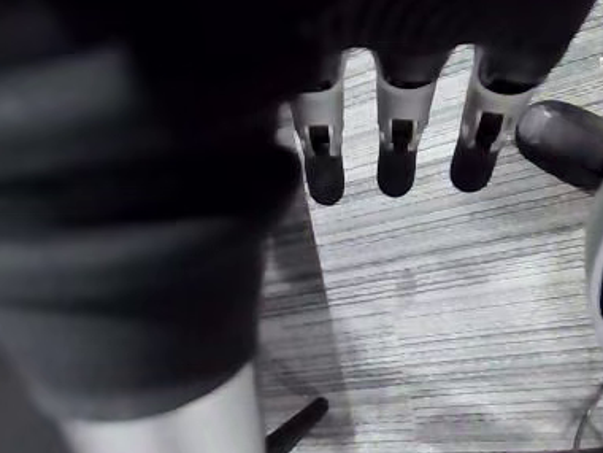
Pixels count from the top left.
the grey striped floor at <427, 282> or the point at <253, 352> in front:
The point at <253, 352>.
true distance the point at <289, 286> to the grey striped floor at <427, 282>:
190 mm.
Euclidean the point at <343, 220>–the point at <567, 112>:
280 mm.
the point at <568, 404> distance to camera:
501 mm.
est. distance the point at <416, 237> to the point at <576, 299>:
191 mm.
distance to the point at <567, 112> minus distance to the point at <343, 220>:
-144 mm.
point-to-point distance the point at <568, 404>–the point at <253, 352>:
550 mm.
